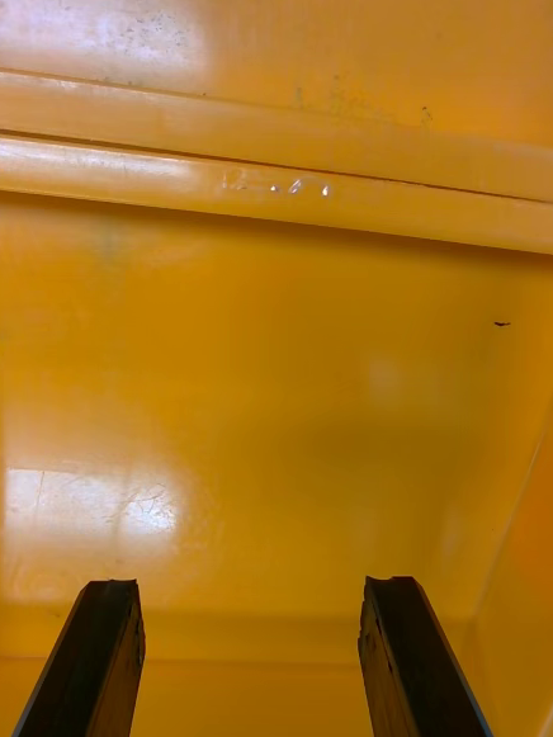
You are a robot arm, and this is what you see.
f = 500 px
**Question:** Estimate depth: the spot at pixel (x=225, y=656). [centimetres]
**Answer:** 29.6

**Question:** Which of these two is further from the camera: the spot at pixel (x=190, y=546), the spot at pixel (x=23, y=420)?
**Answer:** spot at pixel (x=190, y=546)

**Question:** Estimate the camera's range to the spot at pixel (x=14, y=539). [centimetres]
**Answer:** 25.1

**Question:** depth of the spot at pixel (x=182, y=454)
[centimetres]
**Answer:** 24.3

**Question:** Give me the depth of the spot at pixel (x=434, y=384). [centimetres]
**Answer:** 24.6

